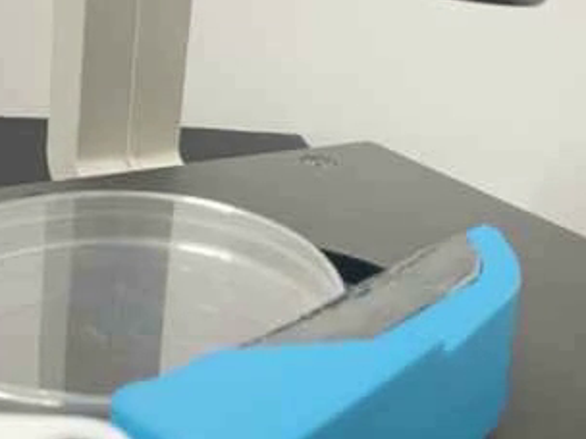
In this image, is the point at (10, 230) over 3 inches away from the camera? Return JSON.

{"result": true}

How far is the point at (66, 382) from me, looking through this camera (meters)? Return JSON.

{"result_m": 0.141}

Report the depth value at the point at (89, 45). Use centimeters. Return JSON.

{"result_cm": 24.4}

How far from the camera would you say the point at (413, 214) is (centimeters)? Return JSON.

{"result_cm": 23.6}

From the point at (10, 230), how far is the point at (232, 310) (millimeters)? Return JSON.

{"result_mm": 46}

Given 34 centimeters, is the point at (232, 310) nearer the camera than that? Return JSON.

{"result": true}

